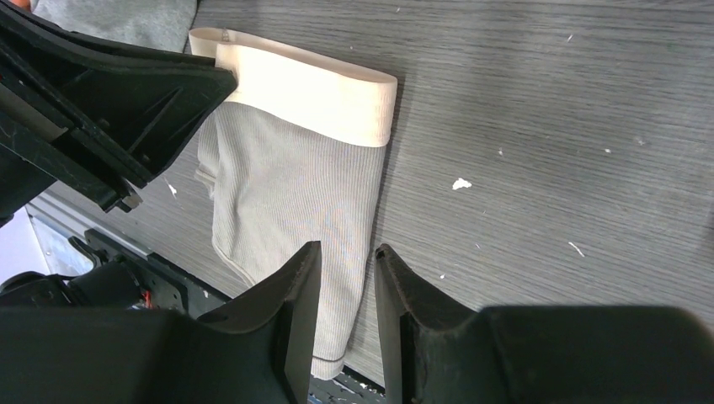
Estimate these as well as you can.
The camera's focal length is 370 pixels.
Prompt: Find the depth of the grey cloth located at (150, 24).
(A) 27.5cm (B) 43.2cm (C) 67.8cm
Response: (A)

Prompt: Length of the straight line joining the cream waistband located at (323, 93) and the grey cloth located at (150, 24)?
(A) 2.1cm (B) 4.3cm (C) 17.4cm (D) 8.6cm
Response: (C)

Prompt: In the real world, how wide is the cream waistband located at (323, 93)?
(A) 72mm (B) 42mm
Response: (B)

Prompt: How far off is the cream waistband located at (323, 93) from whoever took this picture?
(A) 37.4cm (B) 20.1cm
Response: (B)

